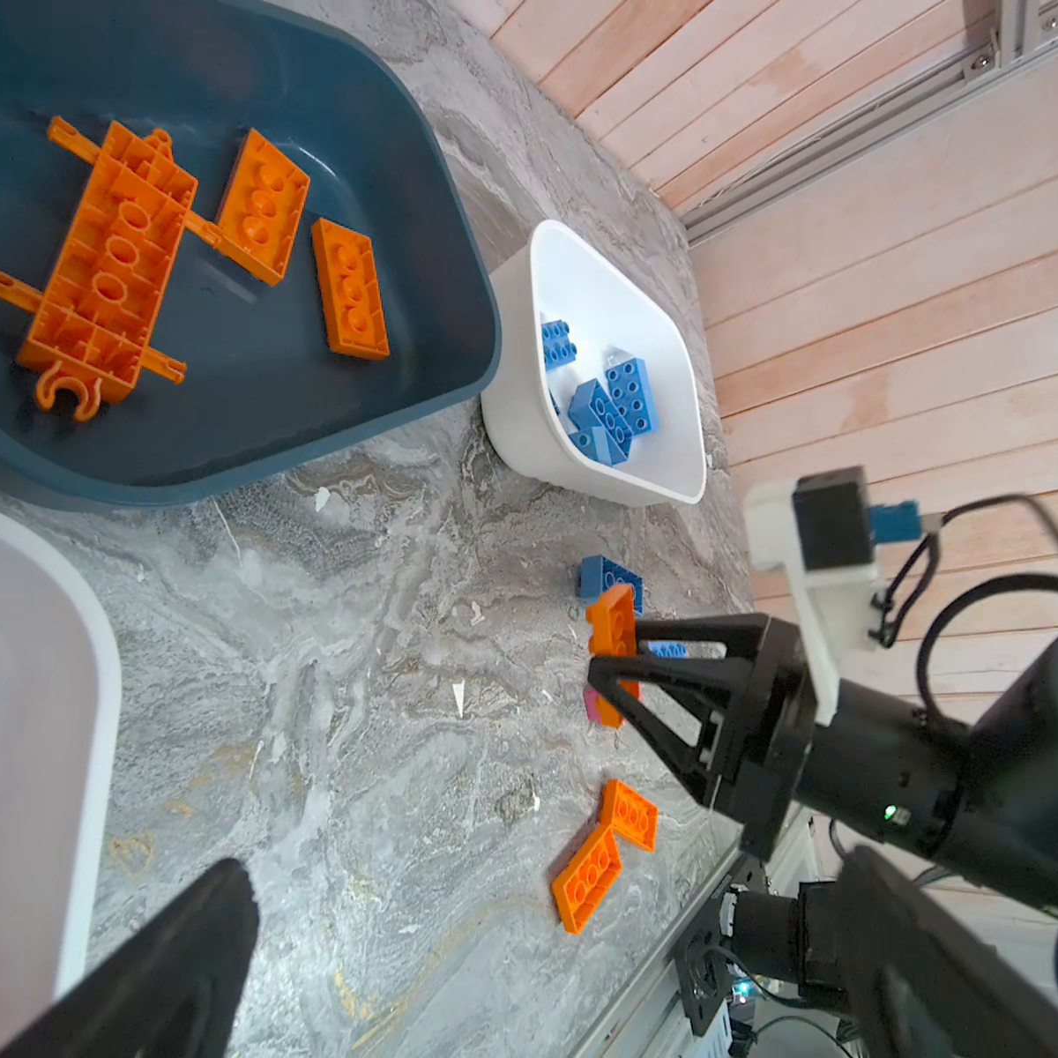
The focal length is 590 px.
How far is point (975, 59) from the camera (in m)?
0.651
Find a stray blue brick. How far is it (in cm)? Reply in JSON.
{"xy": [627, 376], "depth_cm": 53.5}
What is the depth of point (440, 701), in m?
0.337
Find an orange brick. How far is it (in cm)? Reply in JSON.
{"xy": [586, 879], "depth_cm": 39.7}
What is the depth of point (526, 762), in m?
0.386
